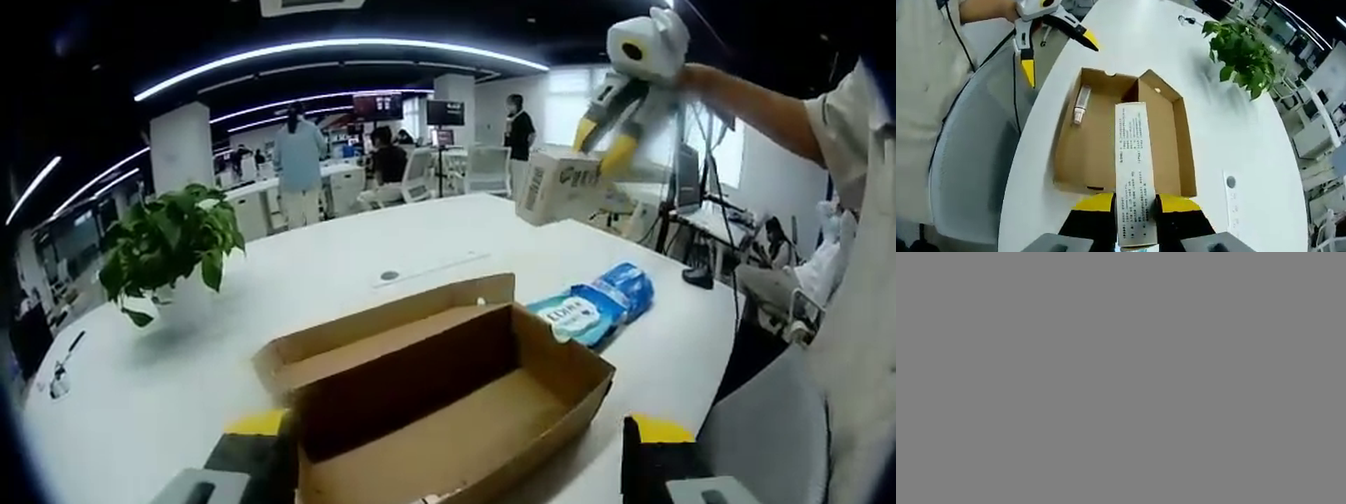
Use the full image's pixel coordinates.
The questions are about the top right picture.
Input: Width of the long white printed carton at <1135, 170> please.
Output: Approx. 2.6 cm
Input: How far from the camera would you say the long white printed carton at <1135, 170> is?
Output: Approx. 12.2 cm
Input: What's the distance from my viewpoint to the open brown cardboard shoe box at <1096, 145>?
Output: Approx. 40.9 cm
